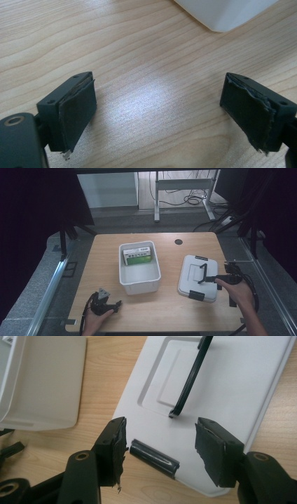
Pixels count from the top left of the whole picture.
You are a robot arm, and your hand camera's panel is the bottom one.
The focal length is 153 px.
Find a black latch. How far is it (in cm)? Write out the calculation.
Position in the image: (154, 458)
Opposite edges: (130, 445), (176, 470)
Size in pixels = sqrt((176 - 130)**2 + (470 - 445)**2) = 52 px
Physical size ~ 6.8 cm
Depth = focal length * physical size / size in pixels = 153 * 6.8 / 52 = 20.0 cm
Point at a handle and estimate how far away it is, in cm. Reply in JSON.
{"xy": [191, 374], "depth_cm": 15.1}
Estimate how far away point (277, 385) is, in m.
0.172
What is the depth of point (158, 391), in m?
0.211
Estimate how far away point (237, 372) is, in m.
0.168
